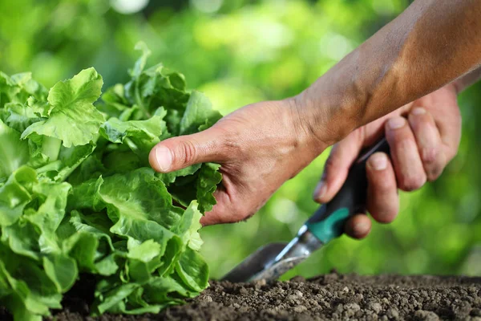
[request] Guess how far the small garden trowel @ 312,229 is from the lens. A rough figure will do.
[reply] 90 cm
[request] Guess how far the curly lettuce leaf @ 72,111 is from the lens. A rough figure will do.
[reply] 70 cm
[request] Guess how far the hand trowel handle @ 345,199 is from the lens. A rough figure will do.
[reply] 92 cm
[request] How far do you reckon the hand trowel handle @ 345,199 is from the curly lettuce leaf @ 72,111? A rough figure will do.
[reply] 34 cm
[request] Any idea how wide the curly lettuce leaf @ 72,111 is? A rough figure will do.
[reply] 6 cm
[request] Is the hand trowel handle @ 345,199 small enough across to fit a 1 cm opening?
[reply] no
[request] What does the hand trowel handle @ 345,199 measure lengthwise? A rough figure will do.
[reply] 13 cm
